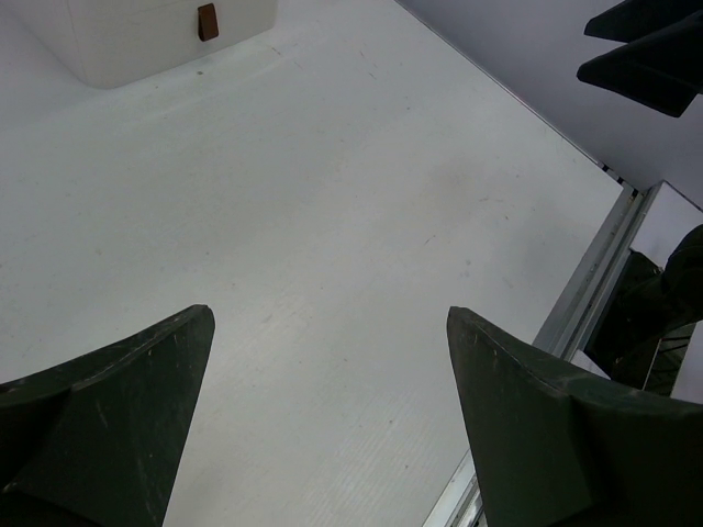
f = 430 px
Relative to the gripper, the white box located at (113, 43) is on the left.
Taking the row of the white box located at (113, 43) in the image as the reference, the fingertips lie below it.
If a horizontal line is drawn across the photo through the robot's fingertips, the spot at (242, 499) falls below it.
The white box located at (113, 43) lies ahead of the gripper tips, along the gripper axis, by 345mm.
